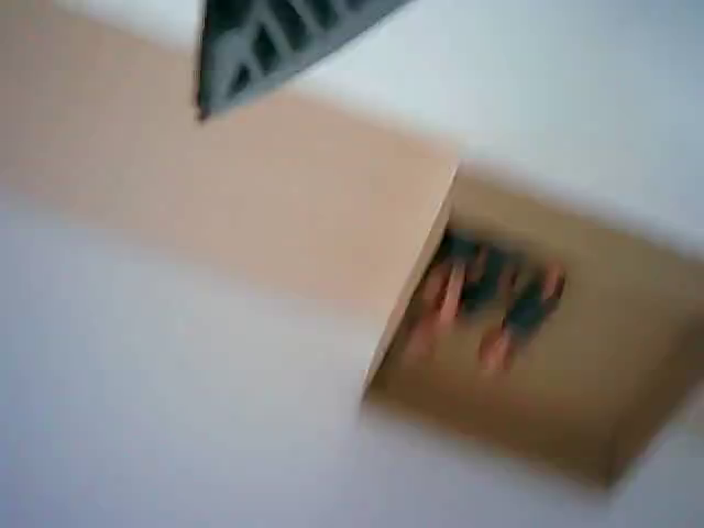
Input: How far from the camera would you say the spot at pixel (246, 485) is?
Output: approx. 40.3cm
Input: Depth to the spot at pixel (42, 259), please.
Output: approx. 51.6cm
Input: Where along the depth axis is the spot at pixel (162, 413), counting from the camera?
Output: approx. 43.5cm
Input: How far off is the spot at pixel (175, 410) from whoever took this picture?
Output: approx. 43.9cm
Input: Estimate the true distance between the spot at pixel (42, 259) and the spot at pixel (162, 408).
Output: approx. 21.4cm
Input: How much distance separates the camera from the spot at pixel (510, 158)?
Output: approx. 45.8cm
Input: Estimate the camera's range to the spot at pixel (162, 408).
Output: approx. 43.8cm
